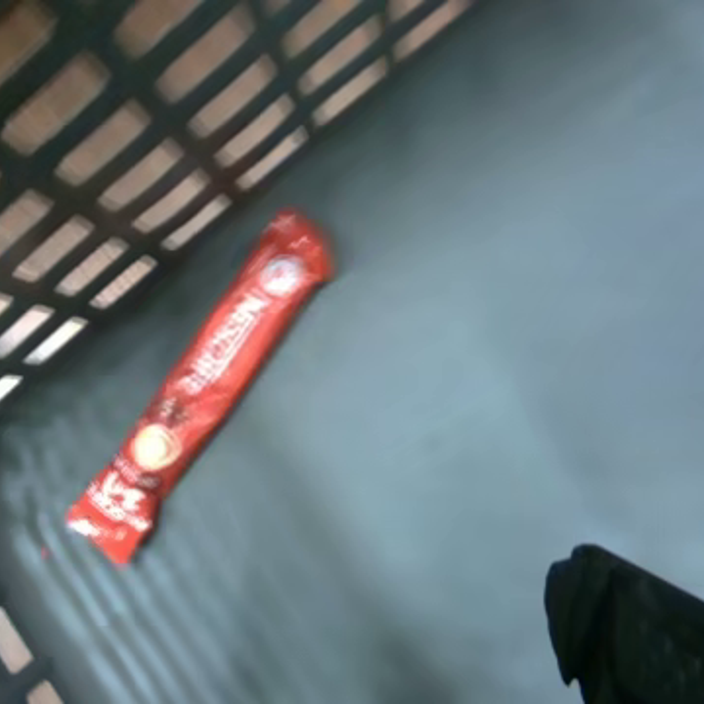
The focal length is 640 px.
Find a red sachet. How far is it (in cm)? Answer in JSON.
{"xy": [288, 266], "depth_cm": 24.0}
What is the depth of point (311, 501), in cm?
25.0
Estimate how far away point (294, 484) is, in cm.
25.2
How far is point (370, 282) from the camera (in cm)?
24.7
